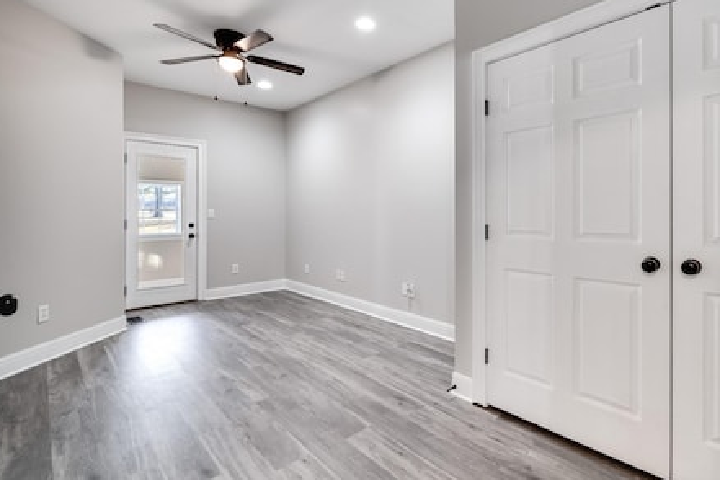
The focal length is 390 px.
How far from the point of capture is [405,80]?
3.88 metres

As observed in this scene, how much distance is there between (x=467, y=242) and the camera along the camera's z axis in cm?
238

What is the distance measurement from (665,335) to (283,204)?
5130 millimetres

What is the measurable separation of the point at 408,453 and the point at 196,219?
14.0 ft

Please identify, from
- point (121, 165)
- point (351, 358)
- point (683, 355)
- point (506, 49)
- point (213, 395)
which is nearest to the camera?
point (683, 355)

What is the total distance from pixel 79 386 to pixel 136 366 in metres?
0.36

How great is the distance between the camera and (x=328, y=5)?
2.84m

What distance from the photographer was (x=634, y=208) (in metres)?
1.60

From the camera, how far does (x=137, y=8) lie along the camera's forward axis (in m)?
3.04

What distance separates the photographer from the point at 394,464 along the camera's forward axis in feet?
6.27

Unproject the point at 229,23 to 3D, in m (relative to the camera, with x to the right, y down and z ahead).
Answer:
(-1.04, -1.78, 3.19)

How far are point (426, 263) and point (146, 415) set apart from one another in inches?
94.8

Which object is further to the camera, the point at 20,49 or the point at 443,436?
the point at 20,49

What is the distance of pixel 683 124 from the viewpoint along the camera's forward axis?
1.41 m

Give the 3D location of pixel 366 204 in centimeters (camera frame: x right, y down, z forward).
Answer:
(12, -43, 453)

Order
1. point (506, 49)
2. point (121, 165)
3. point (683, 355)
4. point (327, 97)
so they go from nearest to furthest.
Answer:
point (683, 355) < point (506, 49) < point (121, 165) < point (327, 97)

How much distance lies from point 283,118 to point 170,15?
2.75 metres

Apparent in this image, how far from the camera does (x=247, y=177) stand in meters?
5.66

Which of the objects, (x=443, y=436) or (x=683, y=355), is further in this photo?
(x=443, y=436)

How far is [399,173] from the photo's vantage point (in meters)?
4.06

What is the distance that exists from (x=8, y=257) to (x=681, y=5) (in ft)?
14.4

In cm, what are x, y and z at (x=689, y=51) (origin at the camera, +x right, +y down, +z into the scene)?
(135, -77, 137)

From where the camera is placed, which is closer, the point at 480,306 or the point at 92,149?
the point at 480,306
